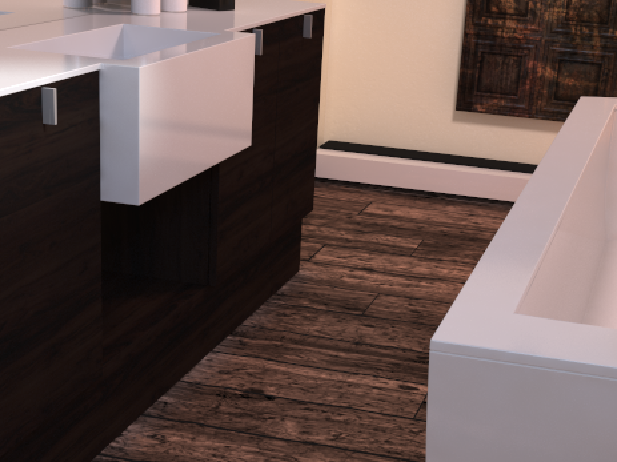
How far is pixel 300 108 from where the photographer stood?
3.47 metres

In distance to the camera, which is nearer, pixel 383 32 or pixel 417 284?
pixel 417 284

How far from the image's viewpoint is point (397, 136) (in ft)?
16.5

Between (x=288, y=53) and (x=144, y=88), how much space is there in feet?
3.59

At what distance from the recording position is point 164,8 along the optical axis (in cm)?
310

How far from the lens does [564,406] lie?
58.5 inches

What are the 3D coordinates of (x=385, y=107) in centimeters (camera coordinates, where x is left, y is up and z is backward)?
(-33, 52, -501)

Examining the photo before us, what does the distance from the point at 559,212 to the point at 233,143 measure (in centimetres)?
90

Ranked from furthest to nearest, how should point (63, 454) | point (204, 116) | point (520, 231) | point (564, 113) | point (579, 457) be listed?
point (564, 113) → point (204, 116) → point (63, 454) → point (520, 231) → point (579, 457)

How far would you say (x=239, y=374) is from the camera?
300cm

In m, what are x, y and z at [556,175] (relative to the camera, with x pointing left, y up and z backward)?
(-0.51, 0.12, -2.42)

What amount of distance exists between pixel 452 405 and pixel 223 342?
1.71m

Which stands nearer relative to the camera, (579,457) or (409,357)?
(579,457)

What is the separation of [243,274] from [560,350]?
73.8 inches

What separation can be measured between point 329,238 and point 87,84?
2.04m

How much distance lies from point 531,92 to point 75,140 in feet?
9.55

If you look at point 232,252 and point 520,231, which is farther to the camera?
point 232,252

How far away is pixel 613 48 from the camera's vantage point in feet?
15.1

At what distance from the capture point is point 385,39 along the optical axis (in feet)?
16.2

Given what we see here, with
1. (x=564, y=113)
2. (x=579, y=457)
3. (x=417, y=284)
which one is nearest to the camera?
(x=579, y=457)

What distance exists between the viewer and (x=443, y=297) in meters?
3.63

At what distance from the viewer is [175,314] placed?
285cm

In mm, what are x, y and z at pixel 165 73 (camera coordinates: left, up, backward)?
(275, 305, -2335)
